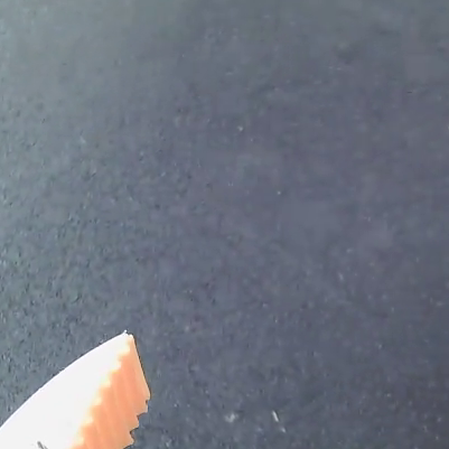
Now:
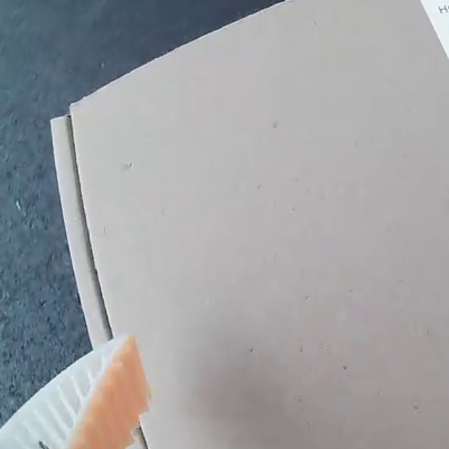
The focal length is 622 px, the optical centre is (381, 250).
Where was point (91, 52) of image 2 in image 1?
[377, 287]
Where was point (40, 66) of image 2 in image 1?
[309, 268]
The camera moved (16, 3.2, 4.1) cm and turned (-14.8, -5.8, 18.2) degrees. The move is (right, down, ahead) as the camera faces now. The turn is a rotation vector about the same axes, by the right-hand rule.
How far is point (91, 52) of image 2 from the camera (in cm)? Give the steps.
In image 1: (377, 287)
Lens distortion: too large to triangulate
Depth ≈ 25.0 cm
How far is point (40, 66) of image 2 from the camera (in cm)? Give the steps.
In image 1: (309, 268)
Lens distortion: too large to triangulate
Depth ≈ 25.4 cm
